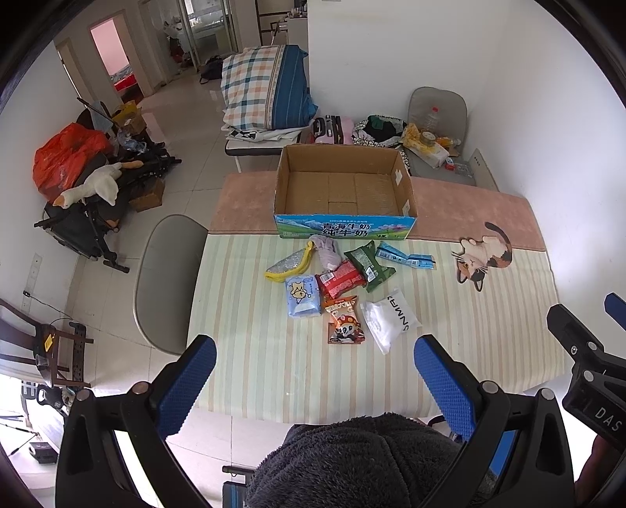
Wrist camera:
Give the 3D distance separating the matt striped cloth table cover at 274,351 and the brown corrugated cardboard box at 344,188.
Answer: 48.3 centimetres
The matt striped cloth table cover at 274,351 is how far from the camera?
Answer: 50.8 centimetres
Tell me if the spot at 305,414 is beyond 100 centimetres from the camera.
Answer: No
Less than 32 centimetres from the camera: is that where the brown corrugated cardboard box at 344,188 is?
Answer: No
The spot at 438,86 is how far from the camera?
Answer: 92.8 centimetres
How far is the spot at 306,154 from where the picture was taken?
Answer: 64.6 centimetres
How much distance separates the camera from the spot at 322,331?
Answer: 52.5 centimetres
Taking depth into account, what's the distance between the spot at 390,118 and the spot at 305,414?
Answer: 150.3 centimetres
